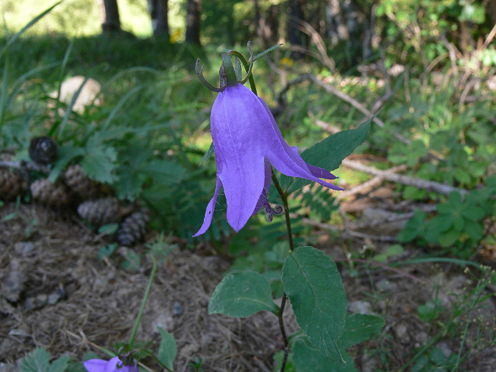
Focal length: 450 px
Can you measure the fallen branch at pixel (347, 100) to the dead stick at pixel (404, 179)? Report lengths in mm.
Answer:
Taking depth into account, the fallen branch at pixel (347, 100) and the dead stick at pixel (404, 179) are 236 mm apart.
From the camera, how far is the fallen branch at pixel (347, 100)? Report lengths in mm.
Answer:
In this image, the depth of the fallen branch at pixel (347, 100) is roughly 910 mm.
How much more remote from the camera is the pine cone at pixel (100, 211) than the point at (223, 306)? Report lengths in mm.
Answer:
The offset in depth of the pine cone at pixel (100, 211) relative to the point at (223, 306) is 205 mm.
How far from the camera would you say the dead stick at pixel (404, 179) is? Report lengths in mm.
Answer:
Seen from the camera, the dead stick at pixel (404, 179) lies at a depth of 749 mm.
